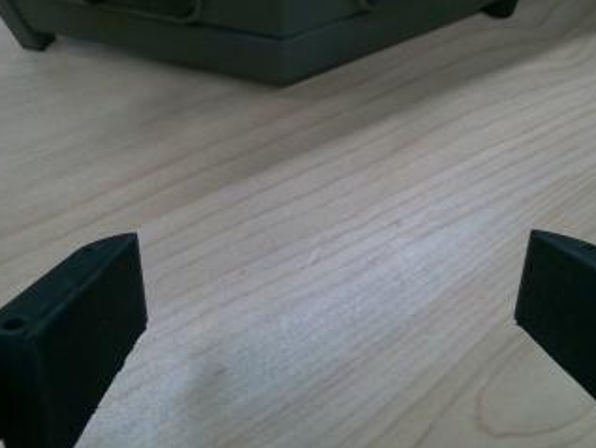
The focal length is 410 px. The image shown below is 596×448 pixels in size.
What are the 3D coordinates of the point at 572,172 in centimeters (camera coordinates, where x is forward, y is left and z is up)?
(17.0, -11.2, 2.1)

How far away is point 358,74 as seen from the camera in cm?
20.2

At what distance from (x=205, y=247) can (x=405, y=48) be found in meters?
0.148

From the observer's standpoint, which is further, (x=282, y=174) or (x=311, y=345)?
(x=282, y=174)

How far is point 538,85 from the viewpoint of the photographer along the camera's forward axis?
0.646 feet

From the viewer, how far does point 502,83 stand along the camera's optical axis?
0.651 ft

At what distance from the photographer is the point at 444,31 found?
22.3 cm

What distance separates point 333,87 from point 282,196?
0.222 feet

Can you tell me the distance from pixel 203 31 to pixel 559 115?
6.51 inches

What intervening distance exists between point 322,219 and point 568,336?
0.090 meters

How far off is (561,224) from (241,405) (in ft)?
0.438

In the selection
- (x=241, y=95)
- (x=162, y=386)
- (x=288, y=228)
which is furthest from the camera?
(x=241, y=95)

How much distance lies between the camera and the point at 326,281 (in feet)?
0.472

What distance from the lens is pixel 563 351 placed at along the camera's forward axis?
8.5 centimetres

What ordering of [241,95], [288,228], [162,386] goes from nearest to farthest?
[162,386]
[288,228]
[241,95]

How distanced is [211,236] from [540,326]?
0.108 metres

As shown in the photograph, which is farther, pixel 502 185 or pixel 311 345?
pixel 502 185

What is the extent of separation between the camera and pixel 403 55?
210mm

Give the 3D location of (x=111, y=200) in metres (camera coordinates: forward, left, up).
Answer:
(0.163, 0.076, 0.010)

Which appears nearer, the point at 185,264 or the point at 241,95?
the point at 185,264

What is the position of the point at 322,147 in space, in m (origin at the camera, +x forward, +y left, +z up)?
(0.177, -0.010, 0.033)

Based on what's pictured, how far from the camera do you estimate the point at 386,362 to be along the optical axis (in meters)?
0.130

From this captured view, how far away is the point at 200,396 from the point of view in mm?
126
